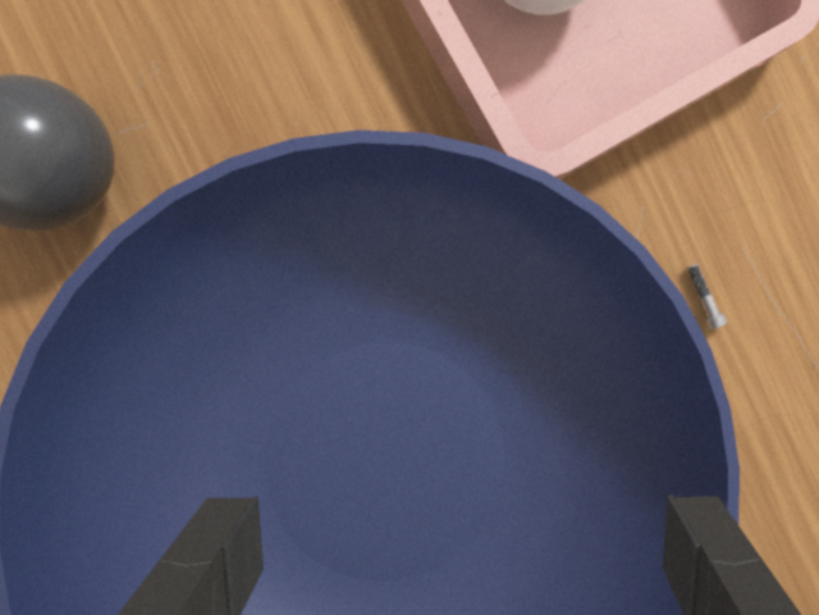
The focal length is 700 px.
Move the jaws to point at the ball located at (23,153): how far each way?
A) 10.4 cm to the right; 7.0 cm down B) 10.4 cm to the left; 7.0 cm up C) 10.4 cm to the left; 7.0 cm down D) 10.4 cm to the right; 7.0 cm up
=> B
Move the jaws to point at the bowl located at (362,393): how far each way?
A) 3.1 cm to the left; 0.0 cm up B) 3.1 cm to the right; 0.0 cm up
=> A
Move the jaws to point at the spot at pixel (620,81): how far each way?
A) 4.8 cm to the left; 9.2 cm down B) 4.8 cm to the right; 9.2 cm up C) 4.8 cm to the left; 9.2 cm up D) 4.8 cm to the right; 9.2 cm down
=> B
